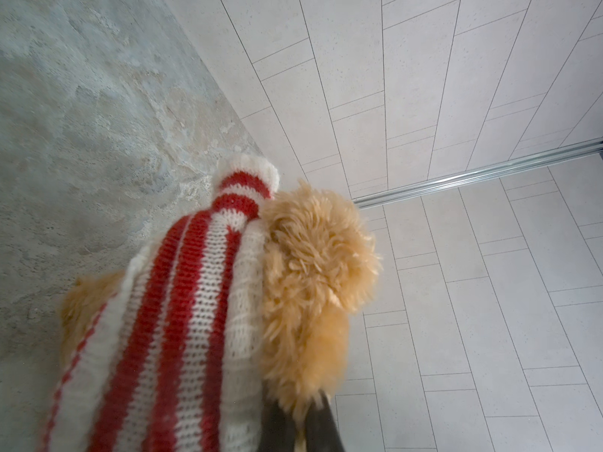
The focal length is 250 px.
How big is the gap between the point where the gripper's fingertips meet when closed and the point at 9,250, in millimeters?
213

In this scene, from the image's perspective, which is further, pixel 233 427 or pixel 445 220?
pixel 445 220

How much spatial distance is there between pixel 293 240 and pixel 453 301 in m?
0.847

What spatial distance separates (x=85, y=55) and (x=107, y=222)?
0.516 ft

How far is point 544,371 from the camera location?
641 mm

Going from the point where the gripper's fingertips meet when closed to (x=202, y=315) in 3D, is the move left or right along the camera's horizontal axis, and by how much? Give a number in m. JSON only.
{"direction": "left", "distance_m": 0.030}

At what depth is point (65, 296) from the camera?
0.616 ft

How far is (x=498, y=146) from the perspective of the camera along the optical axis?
0.792 meters

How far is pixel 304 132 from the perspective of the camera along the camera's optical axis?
0.682 meters

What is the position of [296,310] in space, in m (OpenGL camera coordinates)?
(-0.002, -0.025, -0.078)

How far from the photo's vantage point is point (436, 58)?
1.811ft

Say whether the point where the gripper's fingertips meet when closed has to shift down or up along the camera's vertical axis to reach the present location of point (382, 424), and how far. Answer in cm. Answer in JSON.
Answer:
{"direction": "down", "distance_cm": 47.2}

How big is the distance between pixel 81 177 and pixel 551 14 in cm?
79.0

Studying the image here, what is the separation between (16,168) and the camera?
181mm

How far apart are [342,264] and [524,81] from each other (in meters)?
0.805

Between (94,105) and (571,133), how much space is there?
3.753ft

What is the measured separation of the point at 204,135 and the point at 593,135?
3.664ft

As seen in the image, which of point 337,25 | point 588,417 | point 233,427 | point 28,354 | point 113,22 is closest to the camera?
point 233,427

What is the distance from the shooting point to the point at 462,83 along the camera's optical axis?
606 mm

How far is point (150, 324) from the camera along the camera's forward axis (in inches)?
3.07

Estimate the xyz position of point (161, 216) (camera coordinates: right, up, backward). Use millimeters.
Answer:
(-168, 9, -301)

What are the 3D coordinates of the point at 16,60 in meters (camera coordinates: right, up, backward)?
(-0.217, 0.118, -0.198)

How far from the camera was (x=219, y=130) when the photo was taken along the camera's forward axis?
482 mm

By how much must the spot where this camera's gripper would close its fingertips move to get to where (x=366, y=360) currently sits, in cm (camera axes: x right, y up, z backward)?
(20.1, -33.5, -67.3)

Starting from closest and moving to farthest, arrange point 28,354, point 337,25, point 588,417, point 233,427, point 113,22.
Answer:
point 233,427 → point 28,354 → point 113,22 → point 337,25 → point 588,417

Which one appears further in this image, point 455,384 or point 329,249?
point 455,384

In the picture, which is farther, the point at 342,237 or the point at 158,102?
the point at 158,102
